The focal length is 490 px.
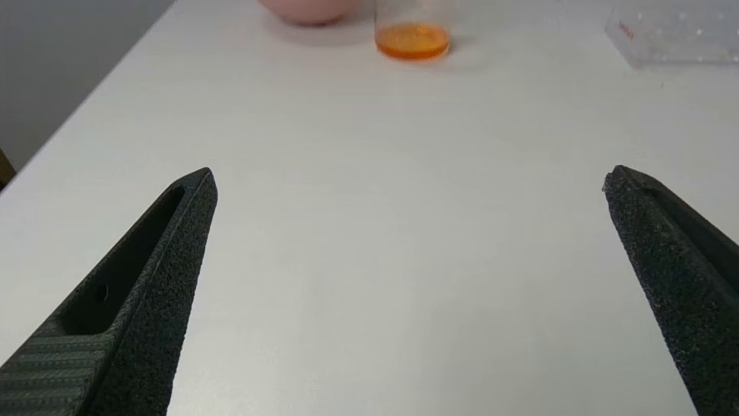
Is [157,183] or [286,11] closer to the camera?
[157,183]

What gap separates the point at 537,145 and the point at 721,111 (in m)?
0.164

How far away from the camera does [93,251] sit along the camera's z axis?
0.294 meters

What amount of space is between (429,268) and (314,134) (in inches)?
6.08

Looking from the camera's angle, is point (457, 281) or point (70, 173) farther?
point (70, 173)

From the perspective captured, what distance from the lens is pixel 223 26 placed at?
1.719 feet

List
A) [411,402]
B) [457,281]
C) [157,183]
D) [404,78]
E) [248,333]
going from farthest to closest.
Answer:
[404,78], [157,183], [457,281], [248,333], [411,402]

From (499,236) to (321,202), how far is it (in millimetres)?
115

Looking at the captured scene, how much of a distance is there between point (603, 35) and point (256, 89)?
0.346 metres

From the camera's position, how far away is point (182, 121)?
395 mm

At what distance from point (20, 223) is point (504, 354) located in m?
0.304

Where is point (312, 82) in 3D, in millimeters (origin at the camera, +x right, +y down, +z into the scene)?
(-50, -112, 435)

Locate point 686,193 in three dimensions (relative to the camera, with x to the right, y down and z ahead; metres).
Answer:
(0.210, -0.010, 0.320)

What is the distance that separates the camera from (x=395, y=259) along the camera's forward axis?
0.284 metres

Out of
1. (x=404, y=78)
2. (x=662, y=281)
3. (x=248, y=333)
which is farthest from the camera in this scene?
(x=404, y=78)

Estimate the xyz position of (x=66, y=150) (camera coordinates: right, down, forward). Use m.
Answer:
(-0.229, -0.044, 0.369)

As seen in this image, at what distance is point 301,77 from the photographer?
0.442 metres

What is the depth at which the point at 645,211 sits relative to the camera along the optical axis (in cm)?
10.3

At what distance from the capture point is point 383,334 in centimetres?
24.8

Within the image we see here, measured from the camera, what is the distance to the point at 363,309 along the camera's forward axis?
0.851 ft

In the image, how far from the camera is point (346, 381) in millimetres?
230

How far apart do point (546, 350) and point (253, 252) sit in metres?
0.169

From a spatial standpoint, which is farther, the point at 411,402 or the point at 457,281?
the point at 457,281
